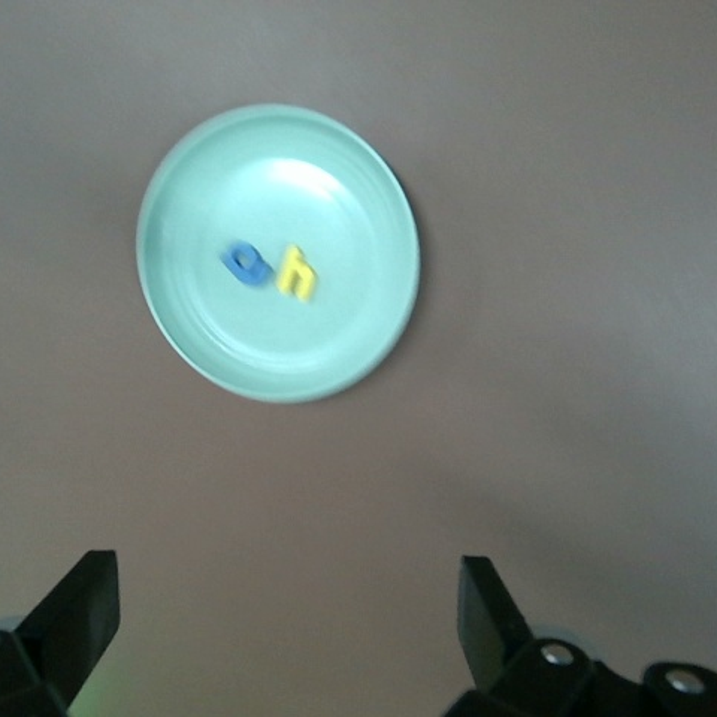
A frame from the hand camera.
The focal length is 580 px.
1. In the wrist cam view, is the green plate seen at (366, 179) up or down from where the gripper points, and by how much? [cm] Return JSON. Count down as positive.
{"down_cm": -16.7}
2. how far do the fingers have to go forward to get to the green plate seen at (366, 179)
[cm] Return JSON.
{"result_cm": 24.4}
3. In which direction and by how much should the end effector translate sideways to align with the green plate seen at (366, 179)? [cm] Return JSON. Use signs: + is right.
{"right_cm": 3.8}
